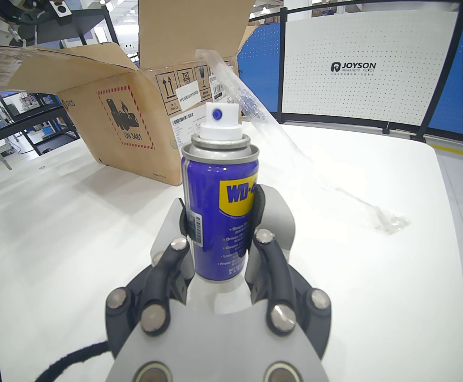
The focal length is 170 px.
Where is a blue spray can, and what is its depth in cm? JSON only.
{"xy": [219, 162], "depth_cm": 8.3}
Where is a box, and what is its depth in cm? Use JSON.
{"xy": [124, 109], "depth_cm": 24.7}
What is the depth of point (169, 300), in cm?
6.6
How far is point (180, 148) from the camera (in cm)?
27.0
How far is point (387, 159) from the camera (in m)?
0.245
